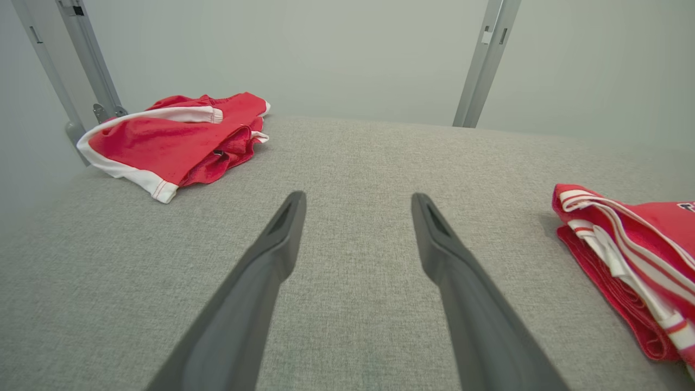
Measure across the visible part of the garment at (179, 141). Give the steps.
True size ≈ 24.0 cm
Edge pixels: (110, 174), (266, 101)
Size in the image = √((266 - 110)² + (174 - 101)²) = 172 px
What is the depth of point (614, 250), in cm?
19.5
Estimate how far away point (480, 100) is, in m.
0.719
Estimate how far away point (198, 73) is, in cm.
70.1
